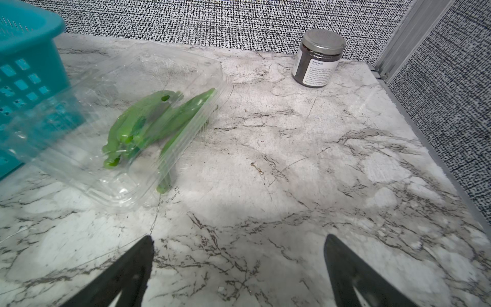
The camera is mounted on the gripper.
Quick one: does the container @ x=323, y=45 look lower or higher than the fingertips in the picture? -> Higher.
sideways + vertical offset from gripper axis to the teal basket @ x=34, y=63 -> Left: 0.190 metres / up: 0.083 metres.
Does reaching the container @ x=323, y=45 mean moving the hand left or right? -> Right.
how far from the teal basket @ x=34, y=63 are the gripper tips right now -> 0.235 metres.
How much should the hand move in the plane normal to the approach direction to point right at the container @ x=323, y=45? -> Right: 0.122 metres / up: 0.102 metres.
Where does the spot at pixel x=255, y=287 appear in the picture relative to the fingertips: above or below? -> Below.
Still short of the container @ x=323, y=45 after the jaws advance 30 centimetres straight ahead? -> No.
